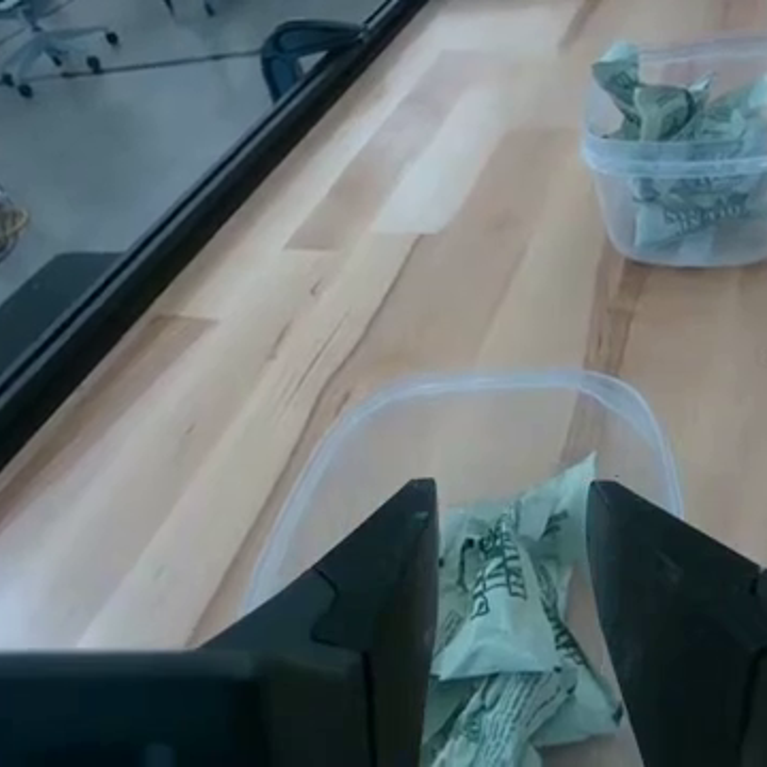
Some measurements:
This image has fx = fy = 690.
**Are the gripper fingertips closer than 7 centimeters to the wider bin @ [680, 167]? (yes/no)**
no

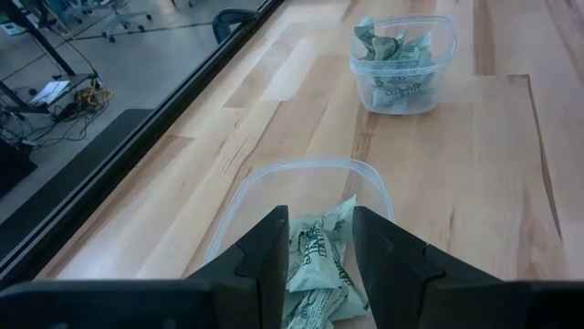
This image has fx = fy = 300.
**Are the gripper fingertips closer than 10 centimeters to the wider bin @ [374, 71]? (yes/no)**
no

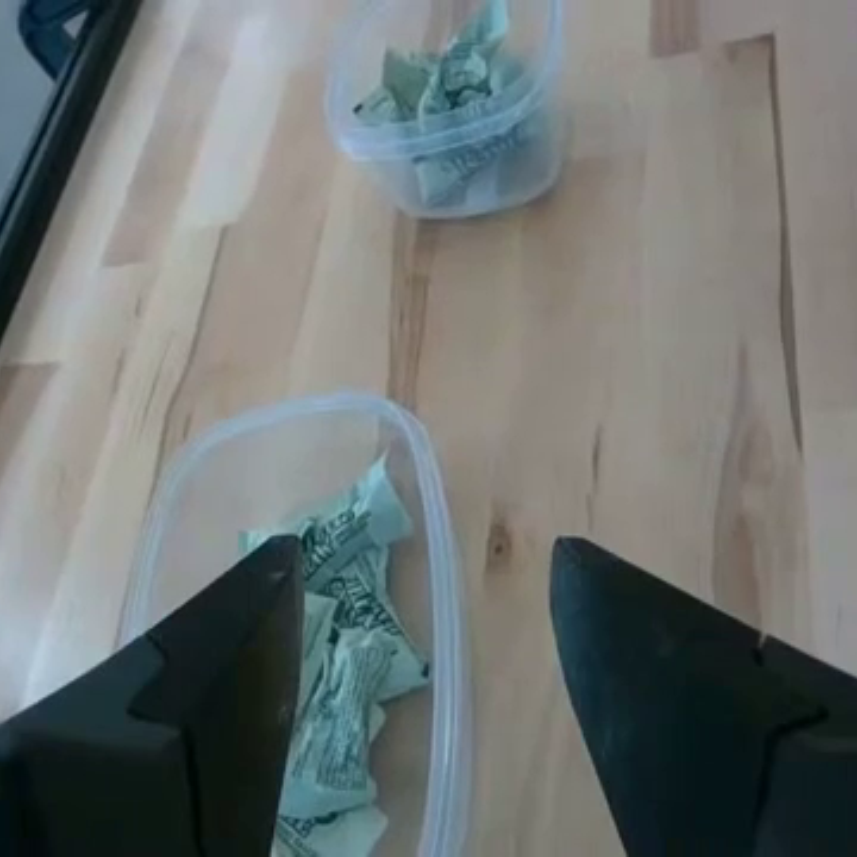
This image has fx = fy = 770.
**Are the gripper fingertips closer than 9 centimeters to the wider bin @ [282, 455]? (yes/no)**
no

